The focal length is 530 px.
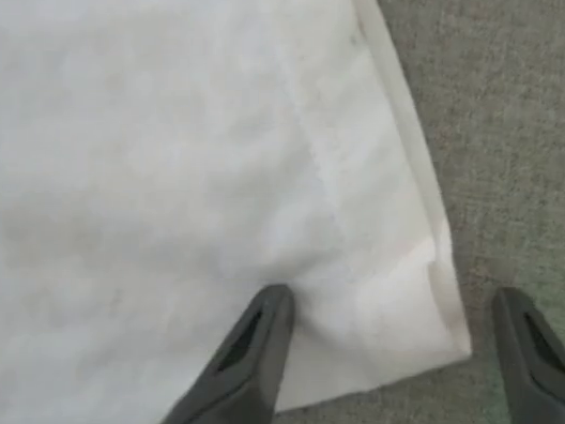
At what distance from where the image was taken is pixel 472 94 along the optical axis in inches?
4.59

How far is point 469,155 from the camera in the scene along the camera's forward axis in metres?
0.11

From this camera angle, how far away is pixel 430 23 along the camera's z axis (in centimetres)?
12.1

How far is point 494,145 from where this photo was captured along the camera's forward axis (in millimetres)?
114

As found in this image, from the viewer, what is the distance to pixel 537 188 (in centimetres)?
11.0

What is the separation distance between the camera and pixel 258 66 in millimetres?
108

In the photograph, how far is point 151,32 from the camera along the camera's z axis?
11.3 cm

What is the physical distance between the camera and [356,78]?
0.352 ft

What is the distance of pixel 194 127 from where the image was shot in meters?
0.11
